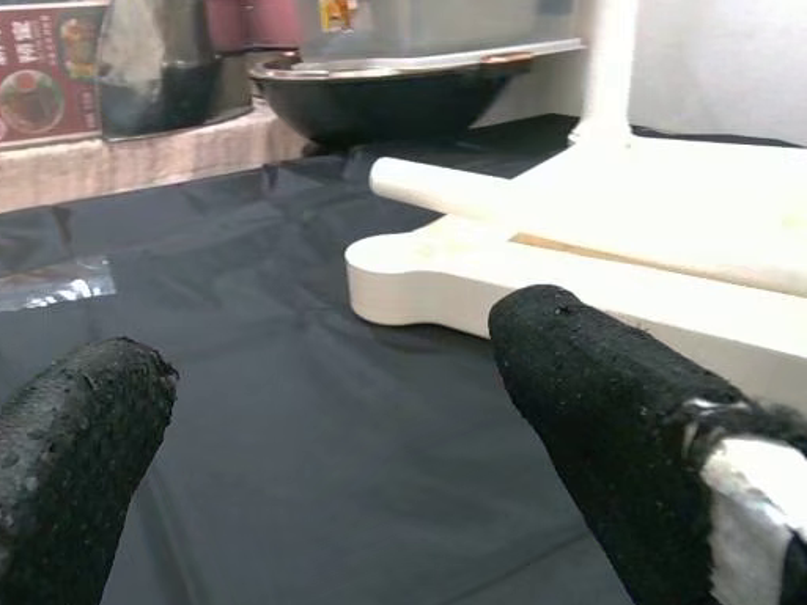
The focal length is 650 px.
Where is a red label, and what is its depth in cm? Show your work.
Pixel: (25, 60)
Edges: (24, 6), (31, 141)
Apparent size = √((31 - 24)² + (141 - 6)²) = 135 px
Actual size ≈ 18.5 cm
Distance = focal length × actual size / apparent size = 650 × 18.5 / 135 = 89.1 cm
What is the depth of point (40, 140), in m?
0.963
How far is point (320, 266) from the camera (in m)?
0.441
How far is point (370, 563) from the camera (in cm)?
21.1
